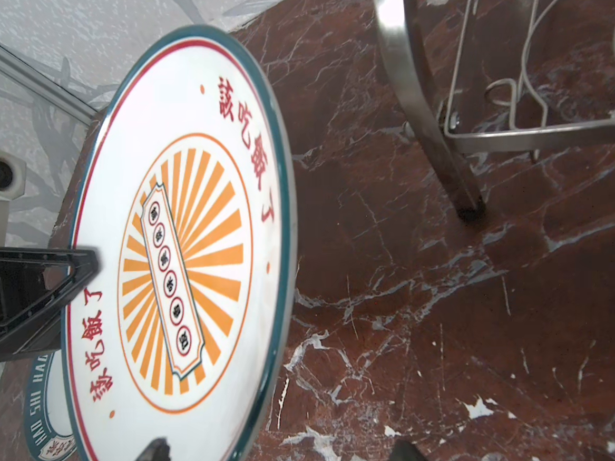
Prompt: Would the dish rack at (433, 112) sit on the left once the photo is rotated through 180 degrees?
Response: yes

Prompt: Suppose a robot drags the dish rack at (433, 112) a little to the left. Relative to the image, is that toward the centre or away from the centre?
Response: toward the centre

